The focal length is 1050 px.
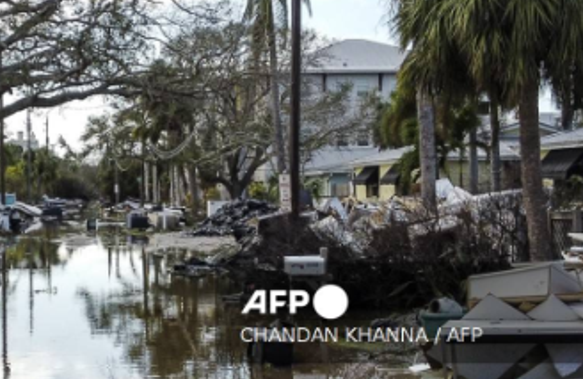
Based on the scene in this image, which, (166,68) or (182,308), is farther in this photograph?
(166,68)

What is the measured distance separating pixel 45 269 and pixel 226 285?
783 cm

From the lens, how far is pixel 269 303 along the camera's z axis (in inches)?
631

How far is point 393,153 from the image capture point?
4337 cm

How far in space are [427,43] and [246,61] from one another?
1320cm

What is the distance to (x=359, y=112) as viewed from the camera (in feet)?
172

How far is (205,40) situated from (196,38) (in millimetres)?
241

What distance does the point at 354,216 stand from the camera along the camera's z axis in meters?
23.1

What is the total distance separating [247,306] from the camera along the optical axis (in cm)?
1652

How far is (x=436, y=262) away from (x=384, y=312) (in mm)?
1077

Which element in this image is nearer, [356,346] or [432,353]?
[432,353]

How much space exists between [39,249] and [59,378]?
26.4 meters

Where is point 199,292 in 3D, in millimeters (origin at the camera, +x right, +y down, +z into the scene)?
(-1815, 2046, 20852)

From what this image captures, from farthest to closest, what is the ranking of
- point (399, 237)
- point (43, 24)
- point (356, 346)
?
1. point (43, 24)
2. point (399, 237)
3. point (356, 346)

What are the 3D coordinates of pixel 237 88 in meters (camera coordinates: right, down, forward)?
(-1.38, -2.55, 26.65)

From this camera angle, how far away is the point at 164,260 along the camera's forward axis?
96.4ft

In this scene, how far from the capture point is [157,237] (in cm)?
4189

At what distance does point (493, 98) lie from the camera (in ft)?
56.0

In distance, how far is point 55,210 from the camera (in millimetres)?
74227

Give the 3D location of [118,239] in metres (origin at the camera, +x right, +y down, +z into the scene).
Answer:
(-7.21, 2.08, 43.49)

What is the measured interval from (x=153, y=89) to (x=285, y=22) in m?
8.02

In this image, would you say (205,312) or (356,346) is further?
(205,312)

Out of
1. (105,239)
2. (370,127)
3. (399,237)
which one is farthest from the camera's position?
(370,127)
